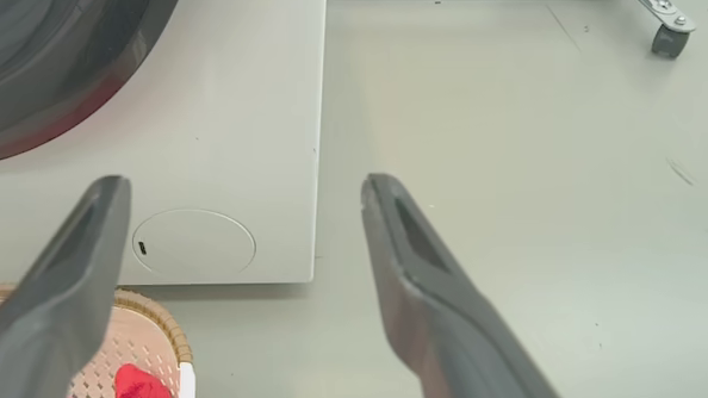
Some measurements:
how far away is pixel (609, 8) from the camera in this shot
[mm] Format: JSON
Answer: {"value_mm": 1061}
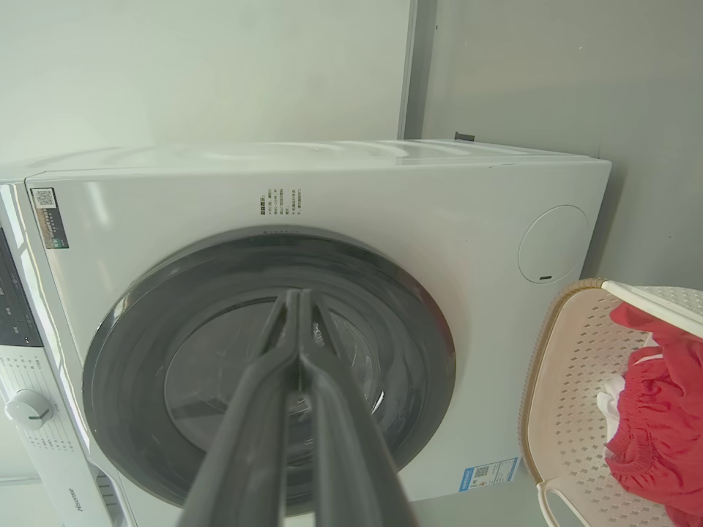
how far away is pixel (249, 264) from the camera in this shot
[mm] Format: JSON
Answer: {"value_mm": 406}
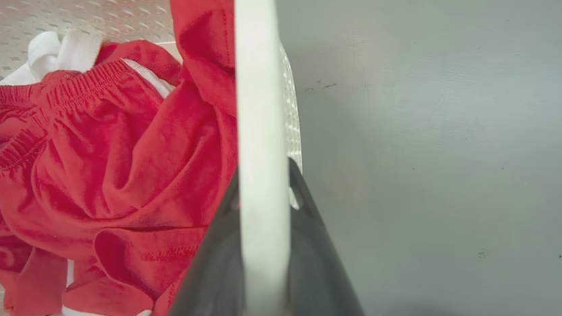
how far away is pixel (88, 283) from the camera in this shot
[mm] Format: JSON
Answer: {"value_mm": 194}
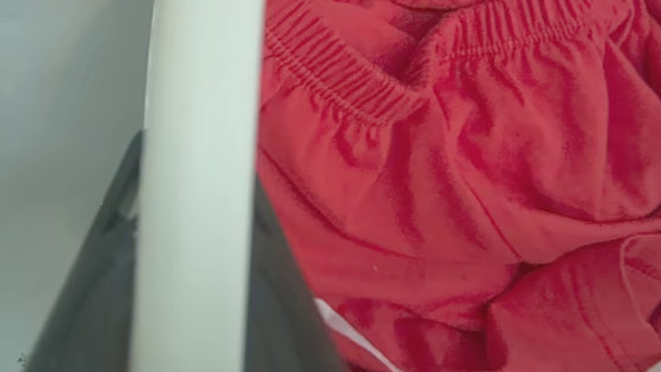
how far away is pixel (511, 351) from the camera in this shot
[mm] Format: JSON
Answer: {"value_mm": 230}
